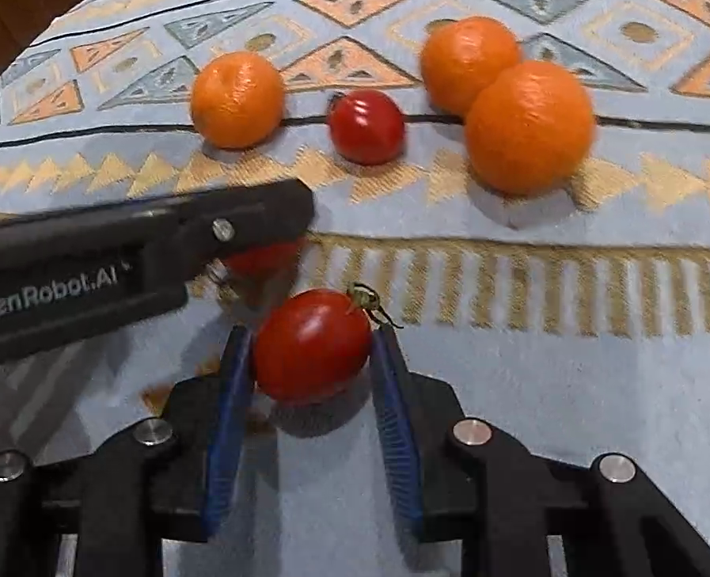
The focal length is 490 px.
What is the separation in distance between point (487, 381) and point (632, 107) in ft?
0.418

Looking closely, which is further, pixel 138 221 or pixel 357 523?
pixel 357 523

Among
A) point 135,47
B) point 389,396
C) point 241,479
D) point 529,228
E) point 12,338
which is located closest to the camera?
point 12,338

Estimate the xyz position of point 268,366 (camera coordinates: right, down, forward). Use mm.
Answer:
(-20, 19, 115)

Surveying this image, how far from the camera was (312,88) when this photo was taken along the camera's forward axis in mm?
209

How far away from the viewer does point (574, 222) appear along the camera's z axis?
0.148m

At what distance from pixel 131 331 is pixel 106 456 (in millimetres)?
101

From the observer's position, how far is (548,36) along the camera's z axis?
0.193 meters

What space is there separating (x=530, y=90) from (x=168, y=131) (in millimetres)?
170

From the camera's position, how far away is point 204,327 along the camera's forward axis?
15.8 cm

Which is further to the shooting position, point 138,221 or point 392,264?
point 392,264

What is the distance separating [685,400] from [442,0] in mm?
217

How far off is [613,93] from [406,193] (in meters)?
0.100

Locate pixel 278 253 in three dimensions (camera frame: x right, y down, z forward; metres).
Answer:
(-0.024, -0.011, 0.151)

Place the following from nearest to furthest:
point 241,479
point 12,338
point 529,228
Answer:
1. point 12,338
2. point 241,479
3. point 529,228

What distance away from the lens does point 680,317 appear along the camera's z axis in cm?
12.4

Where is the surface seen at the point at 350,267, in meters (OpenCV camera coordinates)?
(-0.002, -0.007, 0.158)

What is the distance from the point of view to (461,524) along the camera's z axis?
0.071m

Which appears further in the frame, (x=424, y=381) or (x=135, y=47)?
(x=135, y=47)

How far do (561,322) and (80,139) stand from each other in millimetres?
251

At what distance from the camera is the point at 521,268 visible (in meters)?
0.145

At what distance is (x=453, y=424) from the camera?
86 millimetres

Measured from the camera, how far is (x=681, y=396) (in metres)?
0.113
